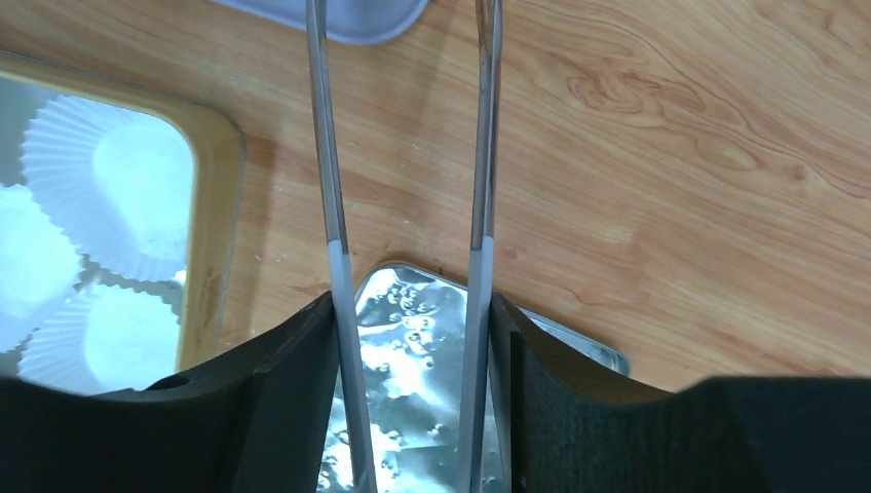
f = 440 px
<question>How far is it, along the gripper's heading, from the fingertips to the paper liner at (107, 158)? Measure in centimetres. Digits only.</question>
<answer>8.2</answer>
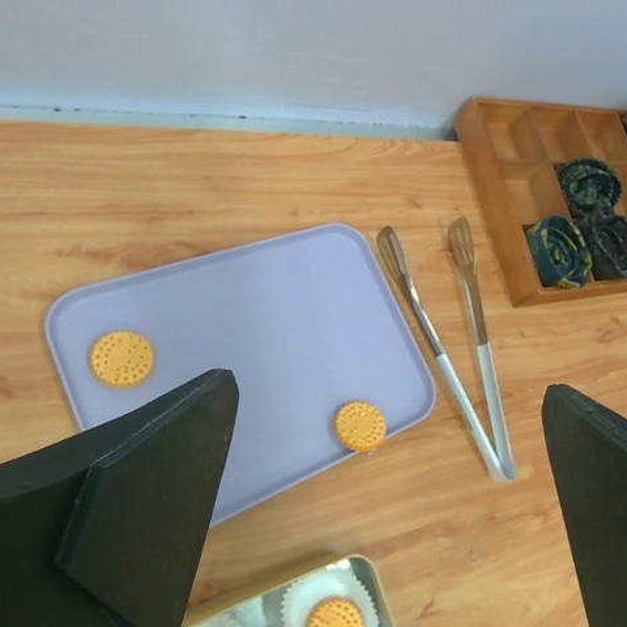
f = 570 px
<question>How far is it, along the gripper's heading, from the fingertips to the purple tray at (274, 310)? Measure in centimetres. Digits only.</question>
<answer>26.7</answer>
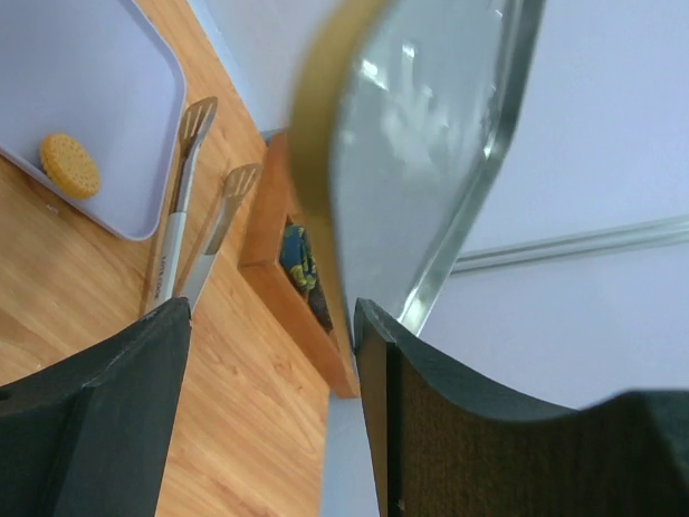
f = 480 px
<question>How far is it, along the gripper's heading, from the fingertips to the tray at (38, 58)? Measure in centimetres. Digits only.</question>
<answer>23.5</answer>
